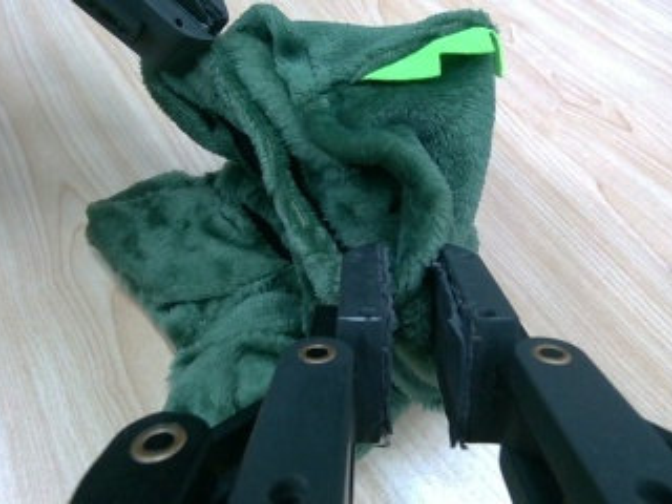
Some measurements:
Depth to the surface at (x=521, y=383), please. 6.5 centimeters.
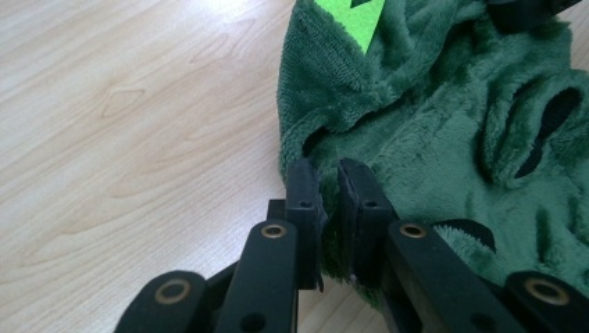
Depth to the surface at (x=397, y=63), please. 11.2 centimeters.
